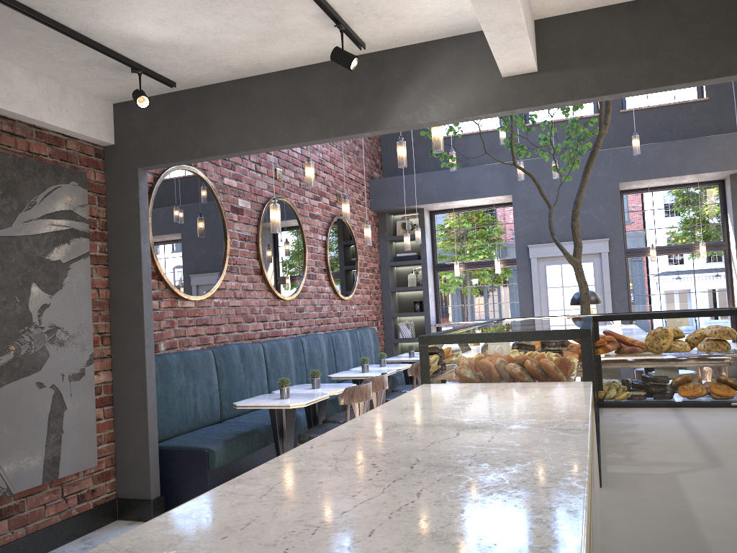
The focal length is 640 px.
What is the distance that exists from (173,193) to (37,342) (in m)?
1.87

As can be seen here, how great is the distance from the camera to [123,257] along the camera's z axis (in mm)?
4603

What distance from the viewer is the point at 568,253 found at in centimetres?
467

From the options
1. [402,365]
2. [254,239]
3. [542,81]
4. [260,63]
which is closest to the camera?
[542,81]

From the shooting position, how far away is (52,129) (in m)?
4.24

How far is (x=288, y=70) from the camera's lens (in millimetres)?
4192

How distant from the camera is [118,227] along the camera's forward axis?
4.63m

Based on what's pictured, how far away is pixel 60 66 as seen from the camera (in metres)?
3.95

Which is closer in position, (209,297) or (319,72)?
(319,72)

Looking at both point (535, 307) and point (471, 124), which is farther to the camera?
point (471, 124)

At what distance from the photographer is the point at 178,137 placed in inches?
176

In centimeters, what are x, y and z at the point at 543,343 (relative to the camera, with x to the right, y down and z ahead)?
(51, 18, 187)

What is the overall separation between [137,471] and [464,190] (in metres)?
6.72

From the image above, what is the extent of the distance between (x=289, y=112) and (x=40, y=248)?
5.91 feet

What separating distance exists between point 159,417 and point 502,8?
12.0 ft

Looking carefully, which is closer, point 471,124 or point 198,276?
point 198,276

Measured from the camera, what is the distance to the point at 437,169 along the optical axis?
35.2 feet

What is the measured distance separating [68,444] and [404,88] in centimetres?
313

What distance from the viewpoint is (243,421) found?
5515 mm

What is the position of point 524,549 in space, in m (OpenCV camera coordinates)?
(0.15, 0.26, 0.61)

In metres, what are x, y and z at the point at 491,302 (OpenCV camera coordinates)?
(2.01, 0.33, 10.37)

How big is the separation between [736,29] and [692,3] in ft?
0.87

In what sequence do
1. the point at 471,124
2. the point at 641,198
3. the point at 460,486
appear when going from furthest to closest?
the point at 471,124 → the point at 641,198 → the point at 460,486
